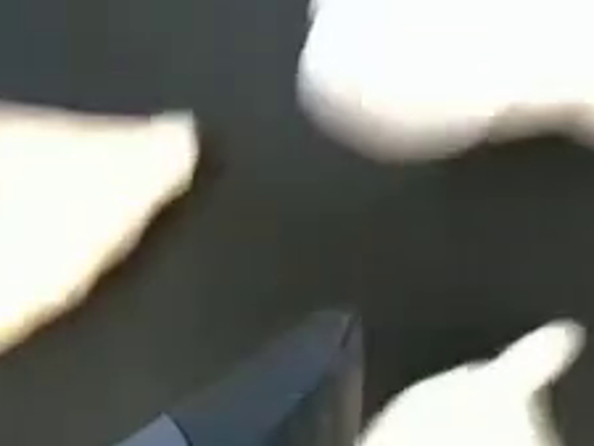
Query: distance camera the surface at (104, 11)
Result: Estimated at 17.8 centimetres.
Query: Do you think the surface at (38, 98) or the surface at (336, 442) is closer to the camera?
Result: The surface at (336, 442) sits closer.
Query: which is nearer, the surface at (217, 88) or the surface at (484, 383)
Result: the surface at (484, 383)
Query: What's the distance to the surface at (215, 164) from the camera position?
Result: Somewhere near 17.3 centimetres.
